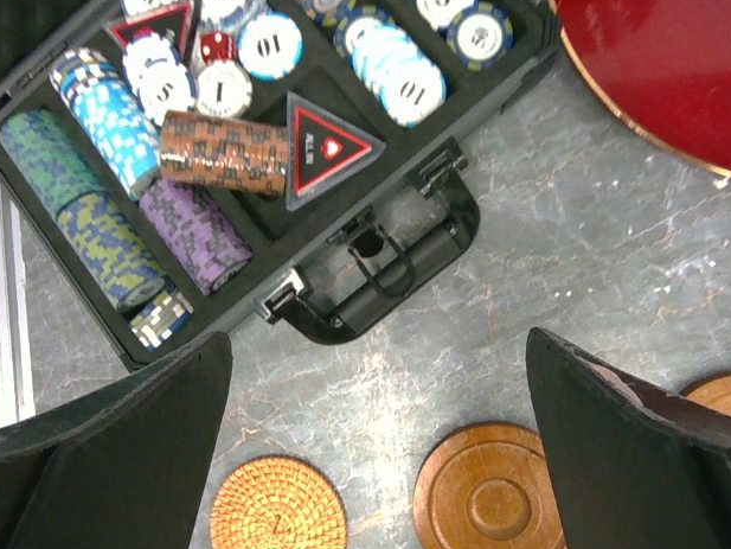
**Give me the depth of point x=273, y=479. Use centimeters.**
35.1 centimeters

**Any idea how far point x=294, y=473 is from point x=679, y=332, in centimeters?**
26.8 centimeters

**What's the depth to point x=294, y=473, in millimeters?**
350 millimeters

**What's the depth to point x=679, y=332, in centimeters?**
31.5 centimeters

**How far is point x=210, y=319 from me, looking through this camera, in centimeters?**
31.3 centimeters

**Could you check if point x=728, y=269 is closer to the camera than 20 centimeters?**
no

